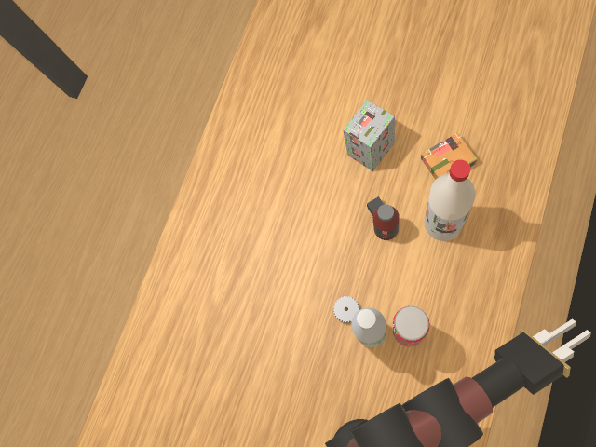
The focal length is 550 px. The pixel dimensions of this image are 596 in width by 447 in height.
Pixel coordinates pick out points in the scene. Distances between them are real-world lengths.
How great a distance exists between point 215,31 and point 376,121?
1581mm

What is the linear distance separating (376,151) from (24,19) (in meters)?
1.62

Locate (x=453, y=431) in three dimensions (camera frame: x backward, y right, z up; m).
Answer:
(-0.791, 0.222, -0.298)

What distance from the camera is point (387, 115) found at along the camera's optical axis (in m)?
1.08

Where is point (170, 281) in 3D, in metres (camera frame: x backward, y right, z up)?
(-1.192, -0.274, -0.126)

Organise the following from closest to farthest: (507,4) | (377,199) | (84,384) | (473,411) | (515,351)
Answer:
(473,411) < (515,351) < (377,199) < (507,4) < (84,384)

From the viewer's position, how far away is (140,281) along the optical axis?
7.072ft

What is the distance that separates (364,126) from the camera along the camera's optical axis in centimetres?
107.8

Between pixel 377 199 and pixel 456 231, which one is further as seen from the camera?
pixel 377 199

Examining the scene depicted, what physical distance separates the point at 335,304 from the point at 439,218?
0.27 metres

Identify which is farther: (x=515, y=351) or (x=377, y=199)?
(x=377, y=199)

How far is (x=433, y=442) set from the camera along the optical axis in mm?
788

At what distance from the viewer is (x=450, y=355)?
1.06 m

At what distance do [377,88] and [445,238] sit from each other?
0.38 metres

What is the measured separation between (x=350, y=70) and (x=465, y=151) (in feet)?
1.07

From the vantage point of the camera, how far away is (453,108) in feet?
3.93

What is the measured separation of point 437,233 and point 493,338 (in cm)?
22.6

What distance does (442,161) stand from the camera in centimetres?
113.7

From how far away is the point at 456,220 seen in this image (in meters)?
0.98

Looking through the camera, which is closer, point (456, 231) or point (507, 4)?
point (456, 231)

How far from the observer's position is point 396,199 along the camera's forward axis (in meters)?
1.16

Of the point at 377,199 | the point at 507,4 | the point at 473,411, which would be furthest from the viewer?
the point at 507,4

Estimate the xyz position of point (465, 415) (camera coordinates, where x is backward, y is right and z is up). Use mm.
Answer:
(-807, 244, -281)
